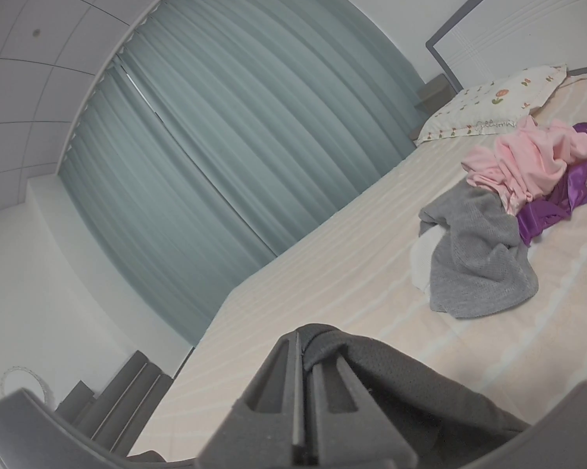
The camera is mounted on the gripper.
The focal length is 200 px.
farther target (the surface at (462,246), the surface at (185,163)) ... surface at (185,163)
nearer to lens (the surface at (244,110) / the surface at (236,284)) ... surface at (244,110)
camera proximity the surface at (309,77) vs the surface at (394,237) ... surface at (394,237)
the surface at (303,196) camera depth (m) ... 1.42
the surface at (185,163) ↔ the surface at (236,284) distance (m) ... 1.09
